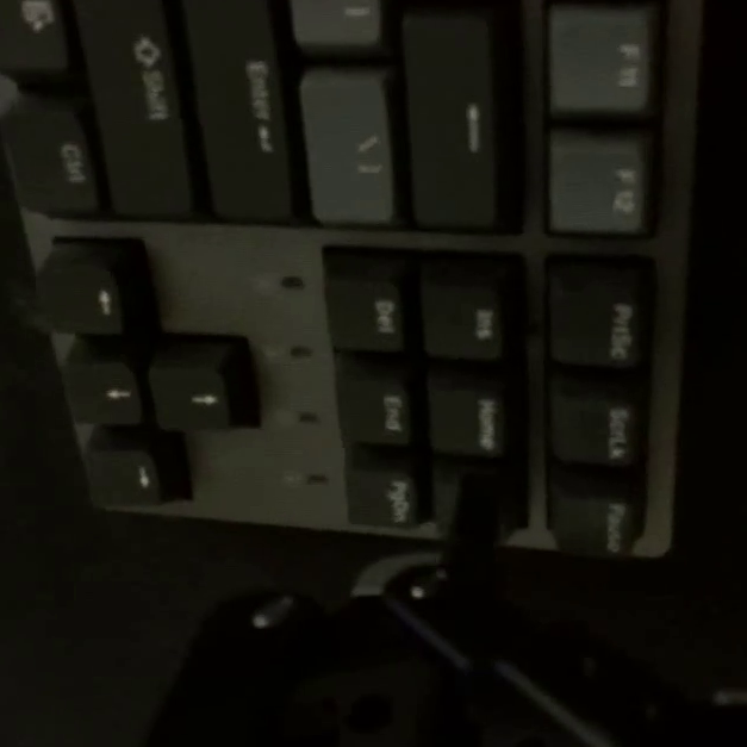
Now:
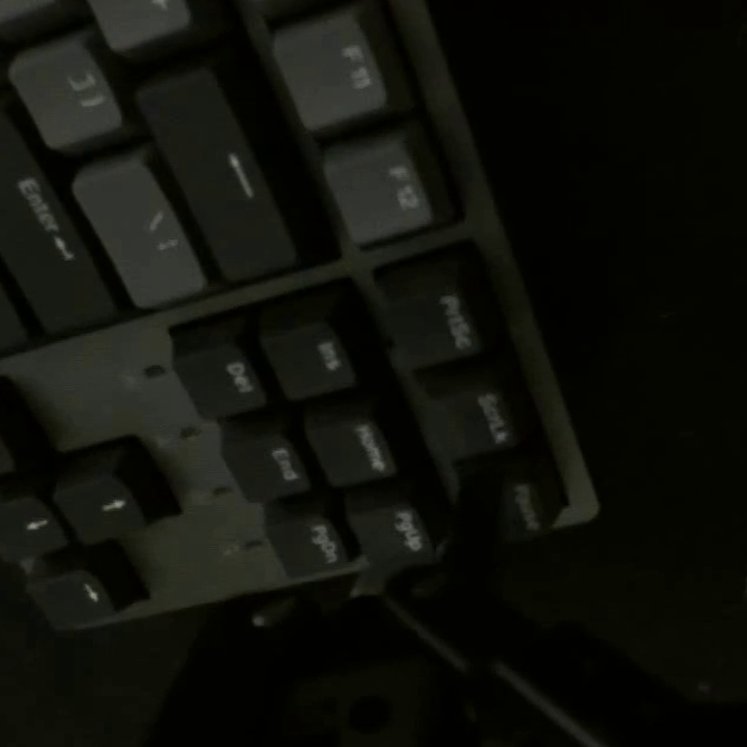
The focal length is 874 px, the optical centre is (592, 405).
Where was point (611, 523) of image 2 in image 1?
[653, 565]
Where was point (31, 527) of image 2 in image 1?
[111, 395]
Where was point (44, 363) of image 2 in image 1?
[186, 240]
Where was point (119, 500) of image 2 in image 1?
[212, 397]
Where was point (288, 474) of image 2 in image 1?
[392, 424]
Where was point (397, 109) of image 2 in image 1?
[642, 115]
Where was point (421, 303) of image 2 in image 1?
[590, 302]
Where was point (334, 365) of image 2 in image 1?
[484, 334]
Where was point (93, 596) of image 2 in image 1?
[144, 481]
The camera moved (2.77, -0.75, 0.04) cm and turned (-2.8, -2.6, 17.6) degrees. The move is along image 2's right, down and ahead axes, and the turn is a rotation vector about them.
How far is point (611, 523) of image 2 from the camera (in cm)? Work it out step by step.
In image 1: (653, 565)
Lens distortion: small
Corrected for the turn = (653, 565) rotated by (2.8, 2.6, -17.6) degrees = (731, 491)
Disparity in x = 731 - 611 = 120 px
Pixels from centre = 731 - 592 = 139 px
Depth = (focal length × move right - pixels from centre × move ahead) / disparity = (874 × 2.77 - 139 × 0.04) / 120 = (2420.98 - 5.56) / 120 = 2415.42 / 120 = 20.1 cm
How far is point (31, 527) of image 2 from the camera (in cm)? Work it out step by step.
In image 1: (111, 395)
Lens distortion: small
Corrected for the turn = (111, 395) rotated by (2.8, 2.6, -17.6) degrees = (174, 490)
Disparity in x = 174 - 31 = 143 px
Pixels from centre = 174 - 592 = -418 px
Depth = (focal length × move right - pixels from centre × move ahead) / disparity = (874 × 2.77 - (-418) × 0.04) / 143 = (2420.98 - (-16.72)) / 143 = 2437.7 / 143 = 17.0 cm
